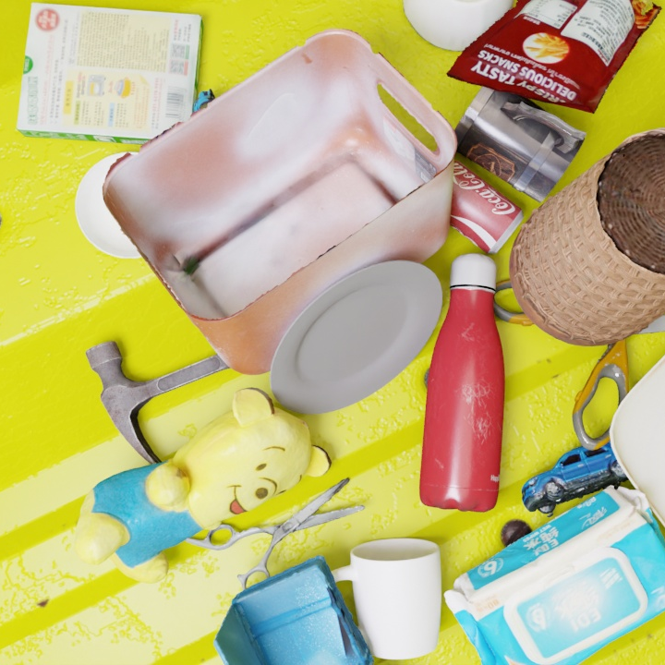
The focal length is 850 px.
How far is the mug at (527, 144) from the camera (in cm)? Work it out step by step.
Edge pixels: (465, 110), (566, 169)
Real size across the view ≈ 11.0 cm
Size in pixels = sqrt((566 - 465)^2 + (169 - 110)^2) = 117 px
Depth = focal length * real size / size in pixels = 850 * 11.0 / 117 = 79.9 cm
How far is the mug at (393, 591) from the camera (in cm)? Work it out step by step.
Edge pixels: (386, 538), (386, 659)
Real size across the view ≈ 10.9 cm
Size in pixels = 659 - 538 = 121 px
Depth = focal length * real size / size in pixels = 850 * 10.9 / 121 = 76.6 cm
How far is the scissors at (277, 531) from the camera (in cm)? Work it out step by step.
Edge pixels: (198, 546), (349, 478)
Real size across the view ≈ 15.6 cm
Size in pixels = sqrt((349 - 198)^2 + (546 - 478)^2) = 166 px
Depth = focal length * real size / size in pixels = 850 * 15.6 / 166 = 79.9 cm
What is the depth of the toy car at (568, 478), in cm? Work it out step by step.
Edge pixels: (522, 500), (616, 459)
Real size across the view ≈ 9.7 cm
Size in pixels = sqrt((616 - 522)^2 + (500 - 459)^2) = 103 px
Depth = focal length * real size / size in pixels = 850 * 9.7 / 103 = 80.0 cm
